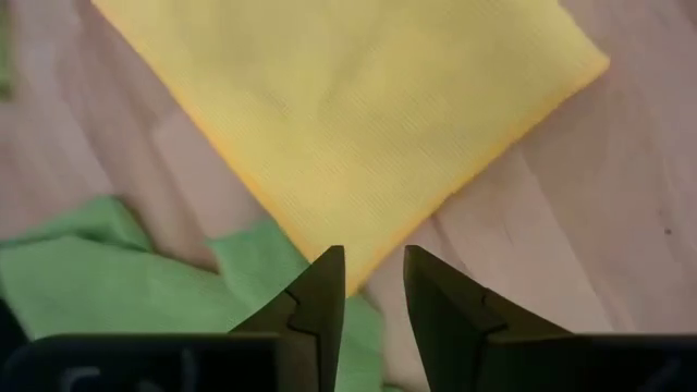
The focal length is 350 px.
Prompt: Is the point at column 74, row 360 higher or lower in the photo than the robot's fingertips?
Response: The point at column 74, row 360 is lower in the photo.

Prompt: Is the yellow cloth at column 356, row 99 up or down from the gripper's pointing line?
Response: The gripper should go up.

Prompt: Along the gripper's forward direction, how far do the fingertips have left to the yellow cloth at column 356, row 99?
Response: It's 73 mm.

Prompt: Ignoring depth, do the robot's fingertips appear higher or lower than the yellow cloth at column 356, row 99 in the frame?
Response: In the frame, the robot's fingertips appear lower than the yellow cloth at column 356, row 99.

